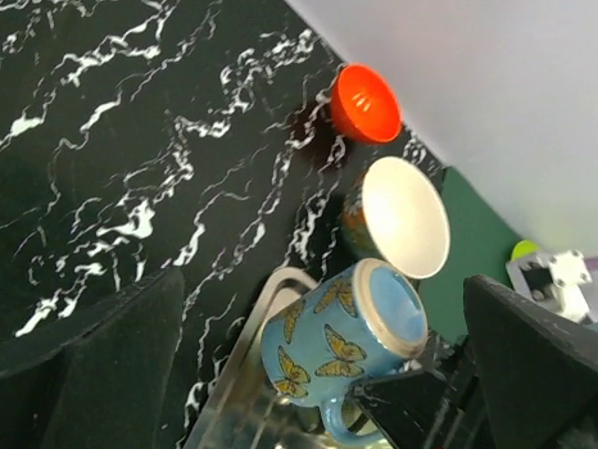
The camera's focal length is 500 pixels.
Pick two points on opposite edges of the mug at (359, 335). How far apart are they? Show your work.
True span ~ 13.0 cm
Opposite edges: (302, 405), (406, 280)
Span in pixels = sqrt((406 - 302)**2 + (405 - 280)**2) = 163 px
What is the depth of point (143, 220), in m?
0.466
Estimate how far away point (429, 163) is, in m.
0.808
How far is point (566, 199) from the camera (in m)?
0.827
